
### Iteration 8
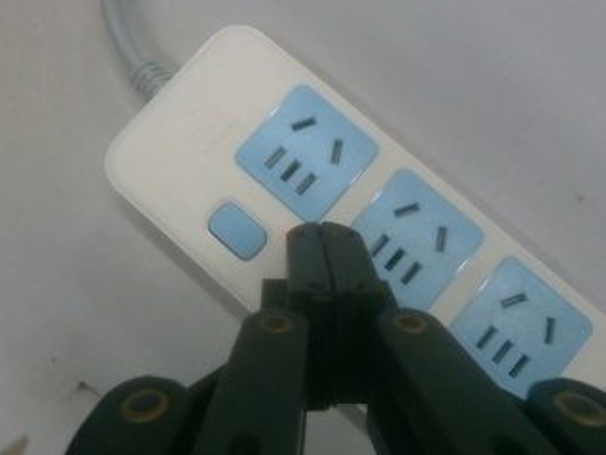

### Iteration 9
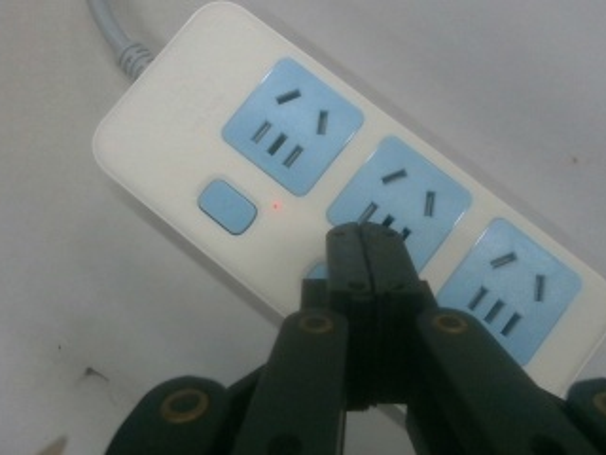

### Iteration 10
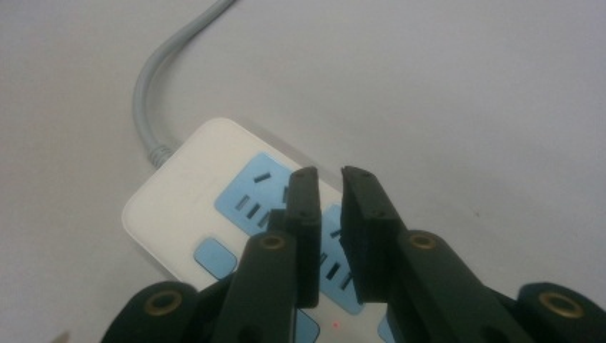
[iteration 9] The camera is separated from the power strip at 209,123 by 0.131 m.
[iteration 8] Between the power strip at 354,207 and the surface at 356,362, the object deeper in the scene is the power strip at 354,207.
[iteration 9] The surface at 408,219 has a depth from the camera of 0.125 m.
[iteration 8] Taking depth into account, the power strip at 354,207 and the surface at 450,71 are 0.079 m apart.
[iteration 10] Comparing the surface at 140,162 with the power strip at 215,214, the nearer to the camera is the power strip at 215,214.
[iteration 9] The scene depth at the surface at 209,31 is 0.134 m.
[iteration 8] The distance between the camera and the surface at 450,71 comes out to 0.165 m.
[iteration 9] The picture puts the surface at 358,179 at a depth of 0.126 m.
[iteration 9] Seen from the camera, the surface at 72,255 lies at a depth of 0.158 m.
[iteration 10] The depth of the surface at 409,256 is 0.065 m.
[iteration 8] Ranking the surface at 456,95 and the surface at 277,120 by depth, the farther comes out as the surface at 456,95.
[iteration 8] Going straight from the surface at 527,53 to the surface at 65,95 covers 0.183 m.
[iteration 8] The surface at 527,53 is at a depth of 0.167 m.
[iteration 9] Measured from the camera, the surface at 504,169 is 0.154 m away.
